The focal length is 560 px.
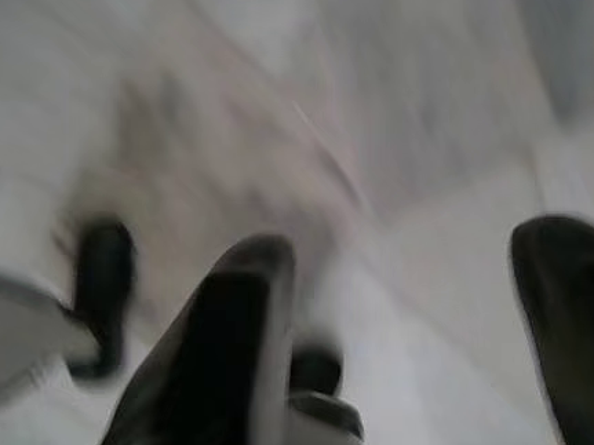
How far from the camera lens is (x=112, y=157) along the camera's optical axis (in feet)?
2.129

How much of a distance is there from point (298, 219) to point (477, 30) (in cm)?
29.4

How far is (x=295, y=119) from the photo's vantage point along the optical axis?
632 mm

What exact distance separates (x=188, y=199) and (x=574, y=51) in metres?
0.466

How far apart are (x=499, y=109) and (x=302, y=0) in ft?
0.839

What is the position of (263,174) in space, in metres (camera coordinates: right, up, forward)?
(-0.037, 0.054, 0.632)

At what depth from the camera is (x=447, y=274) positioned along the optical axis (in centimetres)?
61.3

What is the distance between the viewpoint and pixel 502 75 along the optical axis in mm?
615

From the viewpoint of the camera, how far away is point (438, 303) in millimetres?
613

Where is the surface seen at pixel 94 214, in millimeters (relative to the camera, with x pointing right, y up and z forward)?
(-234, 9, 648)

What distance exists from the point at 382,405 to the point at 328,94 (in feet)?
1.168

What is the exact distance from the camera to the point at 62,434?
0.643 meters

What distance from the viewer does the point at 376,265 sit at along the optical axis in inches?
24.38

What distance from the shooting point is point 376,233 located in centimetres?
62.0

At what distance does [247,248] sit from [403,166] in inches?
21.50

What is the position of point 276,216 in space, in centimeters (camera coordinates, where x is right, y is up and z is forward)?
(-2.3, 0.6, 63.0)

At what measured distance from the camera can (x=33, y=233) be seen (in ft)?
2.150

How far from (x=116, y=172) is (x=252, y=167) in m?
0.159
